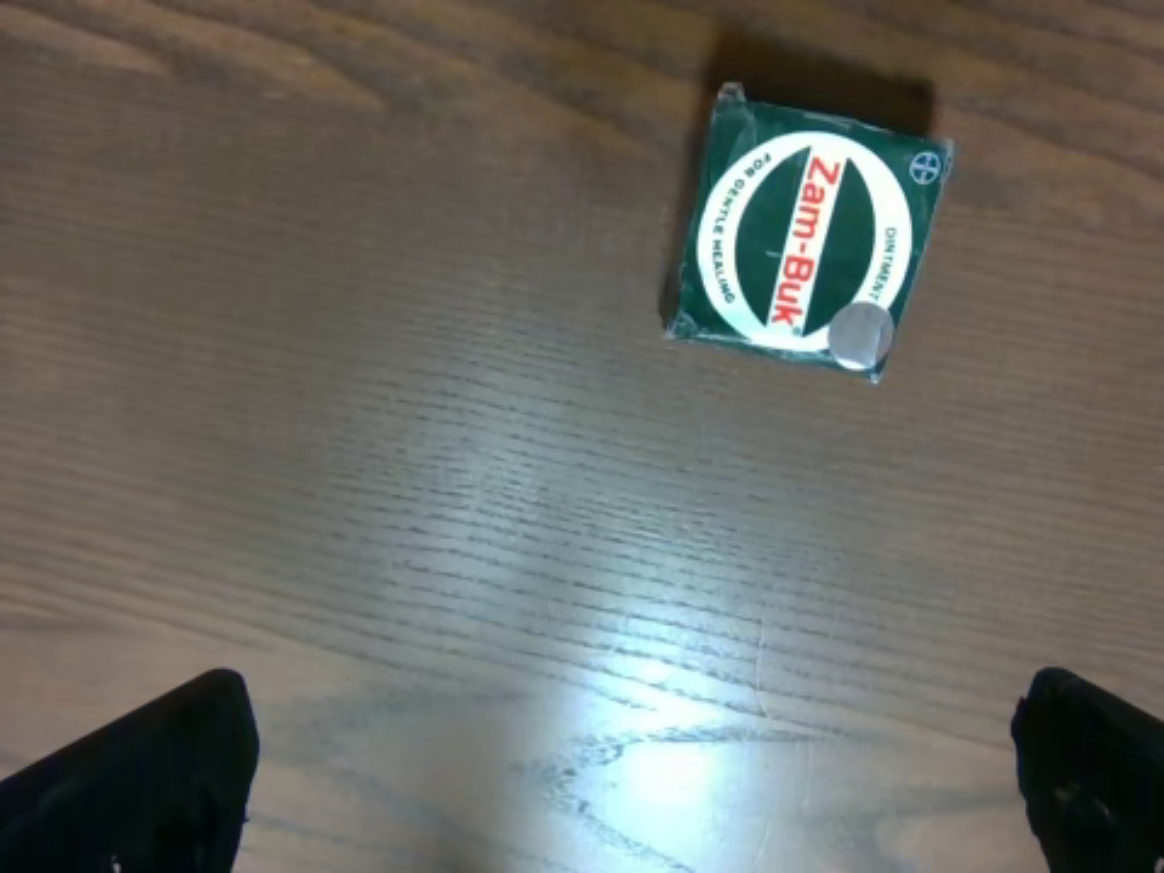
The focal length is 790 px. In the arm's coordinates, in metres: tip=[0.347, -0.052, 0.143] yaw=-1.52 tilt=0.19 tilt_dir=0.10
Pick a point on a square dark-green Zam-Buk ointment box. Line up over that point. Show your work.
Square dark-green Zam-Buk ointment box: pixel (818, 197)
Spot straight below the gripper: (632, 419)
Offset right in the picture ≈ 0.046 m
Offset up in the picture ≈ 0.065 m
Picture right, in the arm's axes = (cos(yaw), sin(yaw)) = (cos(-1.52), sin(-1.52)) = (0.051, -0.999)
Picture up, in the arm's axes = (-sin(yaw), cos(yaw)) = (0.999, 0.051)
Move = offset right × picture right + offset up × picture up = 0.046 × (0.051, -0.999) + 0.065 × (0.999, 0.051) = (0.067, -0.043) m
New position = tip + move = (0.347, -0.052) + (0.067, -0.043) = (0.414, -0.095) m
Length of the move = √(0.067² + (-0.043)²) = 0.080 m
Lined up before moving (within 0.02 m)? 0.080 ≥ 0.02, so no
